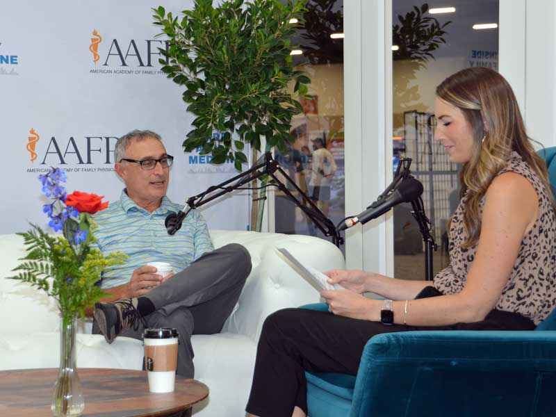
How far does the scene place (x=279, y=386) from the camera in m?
2.27

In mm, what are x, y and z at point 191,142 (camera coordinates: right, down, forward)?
(-472, -362, 4180)

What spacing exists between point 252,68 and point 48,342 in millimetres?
1766

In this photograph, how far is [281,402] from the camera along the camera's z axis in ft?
7.39

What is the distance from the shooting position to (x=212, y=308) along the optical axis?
3.19m

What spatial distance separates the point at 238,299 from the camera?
10.8 feet

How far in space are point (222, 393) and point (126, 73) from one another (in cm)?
226

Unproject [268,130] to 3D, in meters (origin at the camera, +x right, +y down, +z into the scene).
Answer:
(-0.05, -0.42, 4.11)

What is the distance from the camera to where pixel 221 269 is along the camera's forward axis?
10.2 feet

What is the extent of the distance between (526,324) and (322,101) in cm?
269

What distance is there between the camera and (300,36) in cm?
473

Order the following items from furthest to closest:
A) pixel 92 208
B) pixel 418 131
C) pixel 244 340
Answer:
pixel 418 131, pixel 244 340, pixel 92 208

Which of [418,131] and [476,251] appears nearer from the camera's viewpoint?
[476,251]

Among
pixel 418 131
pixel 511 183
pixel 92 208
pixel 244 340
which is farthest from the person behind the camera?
pixel 418 131

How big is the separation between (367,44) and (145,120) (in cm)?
139

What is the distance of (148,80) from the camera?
4.60 m

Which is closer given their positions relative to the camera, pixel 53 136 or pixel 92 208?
pixel 92 208

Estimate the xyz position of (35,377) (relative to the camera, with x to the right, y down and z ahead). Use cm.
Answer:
(-72, 50, 226)

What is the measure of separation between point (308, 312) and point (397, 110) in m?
2.12

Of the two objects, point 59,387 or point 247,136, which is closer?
point 59,387

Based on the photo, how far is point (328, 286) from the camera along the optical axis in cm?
240

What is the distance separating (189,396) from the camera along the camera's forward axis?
203 cm

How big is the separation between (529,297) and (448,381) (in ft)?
1.33
